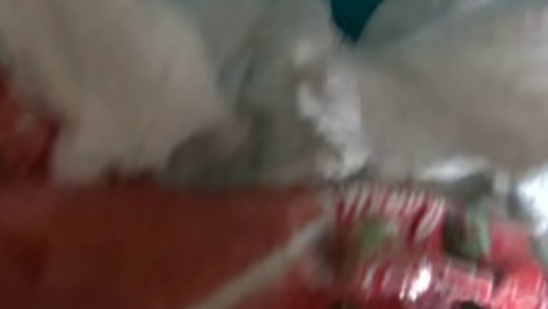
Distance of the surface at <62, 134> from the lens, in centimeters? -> 7 cm
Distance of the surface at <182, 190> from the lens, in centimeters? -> 8 cm
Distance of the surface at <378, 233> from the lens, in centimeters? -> 9 cm
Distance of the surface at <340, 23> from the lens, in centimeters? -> 11 cm
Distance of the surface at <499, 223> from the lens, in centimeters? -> 10 cm
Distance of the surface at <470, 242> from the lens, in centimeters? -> 10 cm
